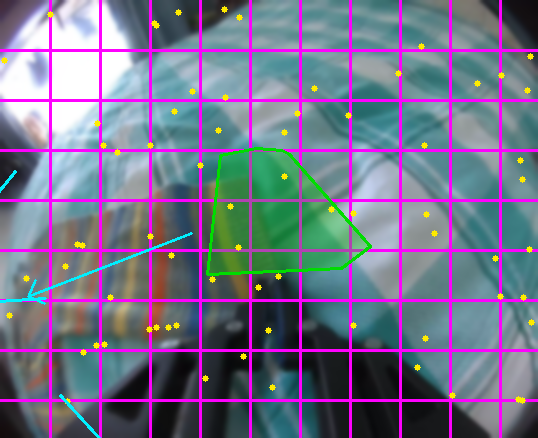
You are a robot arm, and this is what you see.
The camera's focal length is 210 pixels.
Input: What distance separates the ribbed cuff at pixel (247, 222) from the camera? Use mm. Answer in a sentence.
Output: The depth is 133 mm.
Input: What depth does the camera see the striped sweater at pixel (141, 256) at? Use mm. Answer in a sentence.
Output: The camera is 134 mm from the striped sweater at pixel (141, 256).
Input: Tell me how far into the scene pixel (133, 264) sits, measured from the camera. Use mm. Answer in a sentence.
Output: I'd estimate 131 mm.
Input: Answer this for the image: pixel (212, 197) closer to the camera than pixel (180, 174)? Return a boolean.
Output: True
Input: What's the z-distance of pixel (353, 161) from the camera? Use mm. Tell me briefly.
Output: Looks like 143 mm.
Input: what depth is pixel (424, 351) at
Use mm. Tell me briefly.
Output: Roughly 76 mm.
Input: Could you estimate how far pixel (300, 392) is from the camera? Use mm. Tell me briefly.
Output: Close to 82 mm.
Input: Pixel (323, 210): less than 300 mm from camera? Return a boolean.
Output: True
